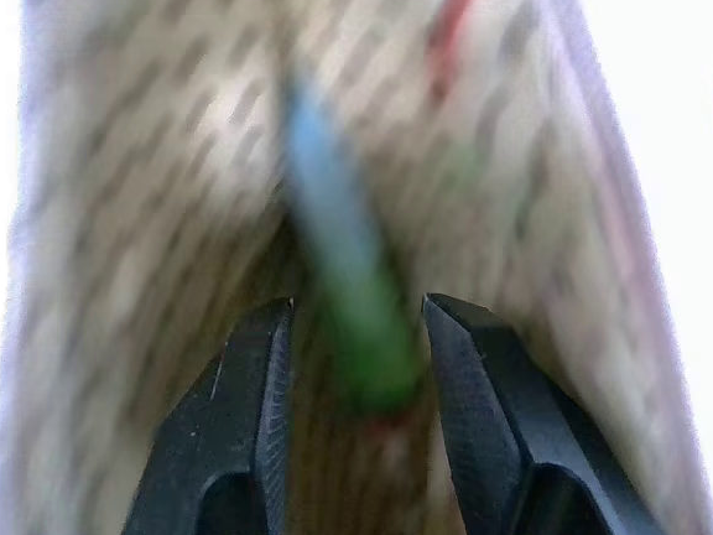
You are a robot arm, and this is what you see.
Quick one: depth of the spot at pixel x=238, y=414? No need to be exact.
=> The distance between the camera and the spot at pixel x=238, y=414 comes out to 6 cm.
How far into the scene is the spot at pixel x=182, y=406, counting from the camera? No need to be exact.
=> The distance from the camera to the spot at pixel x=182, y=406 is 7 cm.
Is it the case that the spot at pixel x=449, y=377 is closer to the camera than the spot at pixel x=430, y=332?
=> yes
